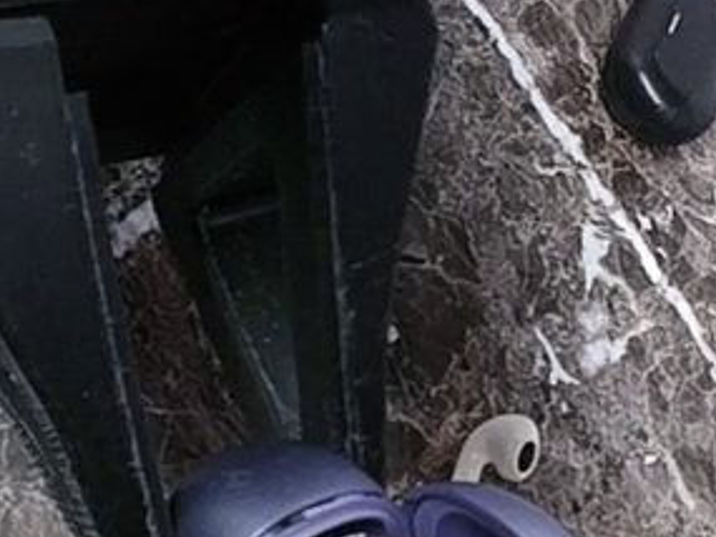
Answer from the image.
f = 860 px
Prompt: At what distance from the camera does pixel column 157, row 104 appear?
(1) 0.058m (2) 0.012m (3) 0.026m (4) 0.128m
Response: (4) 0.128m

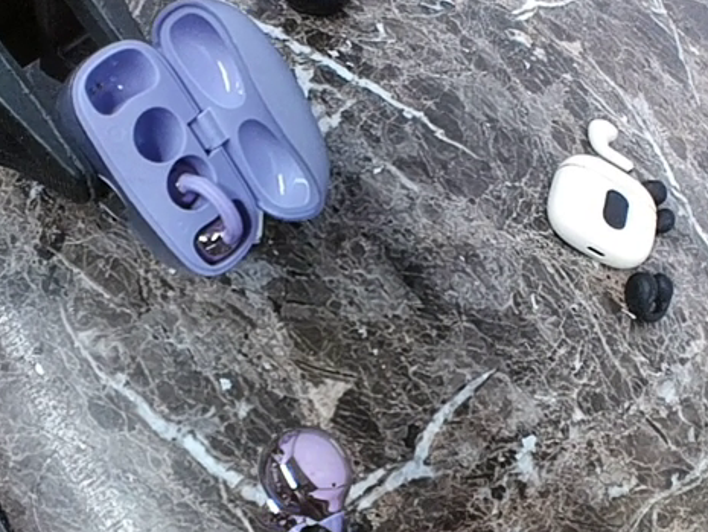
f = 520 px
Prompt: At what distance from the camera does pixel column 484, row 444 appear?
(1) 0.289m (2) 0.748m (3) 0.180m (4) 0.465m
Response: (3) 0.180m

